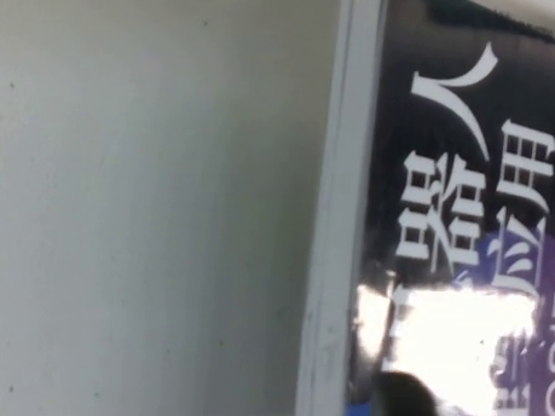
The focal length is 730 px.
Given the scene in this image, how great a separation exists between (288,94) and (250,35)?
0.083 feet

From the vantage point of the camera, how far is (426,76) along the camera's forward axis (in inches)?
6.96

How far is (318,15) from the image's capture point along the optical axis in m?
0.283

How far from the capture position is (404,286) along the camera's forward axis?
168 millimetres

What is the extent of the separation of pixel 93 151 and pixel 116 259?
0.111ft

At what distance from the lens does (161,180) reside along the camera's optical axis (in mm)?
236

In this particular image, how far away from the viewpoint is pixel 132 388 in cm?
22.3

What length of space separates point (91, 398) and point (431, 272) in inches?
4.30

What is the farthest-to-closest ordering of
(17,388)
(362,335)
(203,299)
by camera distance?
(203,299), (17,388), (362,335)

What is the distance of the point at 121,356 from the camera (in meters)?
0.222

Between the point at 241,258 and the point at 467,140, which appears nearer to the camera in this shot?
the point at 467,140

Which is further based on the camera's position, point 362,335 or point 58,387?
point 58,387

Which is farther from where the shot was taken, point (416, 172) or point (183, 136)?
point (183, 136)

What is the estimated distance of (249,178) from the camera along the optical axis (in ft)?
0.845

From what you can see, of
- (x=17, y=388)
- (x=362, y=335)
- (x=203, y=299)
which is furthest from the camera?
(x=203, y=299)

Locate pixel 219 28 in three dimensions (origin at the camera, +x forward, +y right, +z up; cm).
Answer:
(25.5, -2.0, 6.2)

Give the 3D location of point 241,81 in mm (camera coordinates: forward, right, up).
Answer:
(259, -13, 44)

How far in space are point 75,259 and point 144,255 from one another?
23 mm

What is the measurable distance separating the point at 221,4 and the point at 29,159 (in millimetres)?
90

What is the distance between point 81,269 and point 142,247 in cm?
2.1

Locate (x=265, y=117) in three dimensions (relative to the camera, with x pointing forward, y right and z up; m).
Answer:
(0.264, -0.004, 0.032)

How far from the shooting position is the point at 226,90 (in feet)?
0.835

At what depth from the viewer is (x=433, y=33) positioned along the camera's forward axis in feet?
0.583
